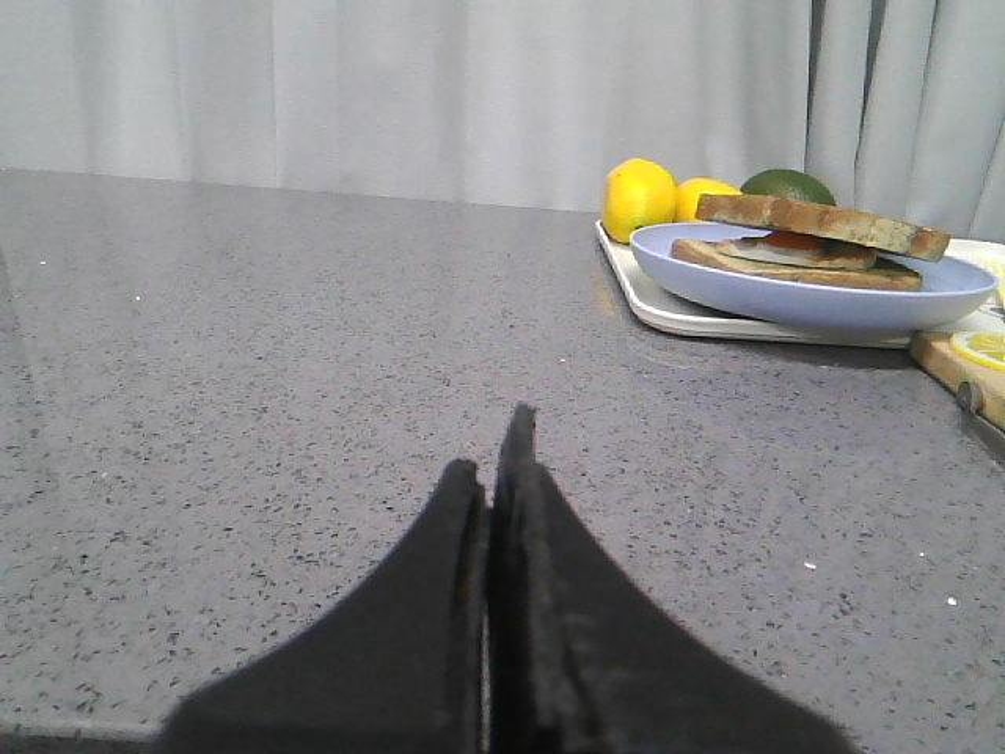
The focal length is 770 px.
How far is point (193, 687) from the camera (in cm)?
19.9
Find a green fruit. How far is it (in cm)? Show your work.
Position in the image: (779, 181)
Edges: (749, 178), (828, 189)
Apparent size = sqrt((828 - 749)**2 + (189 - 178)**2) = 80 px
Actual size ~ 6.4 cm
Distance = focal length * actual size / apparent size = 770 * 6.4 / 80 = 61.6 cm
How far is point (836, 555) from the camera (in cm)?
27.1
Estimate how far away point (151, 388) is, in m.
0.353
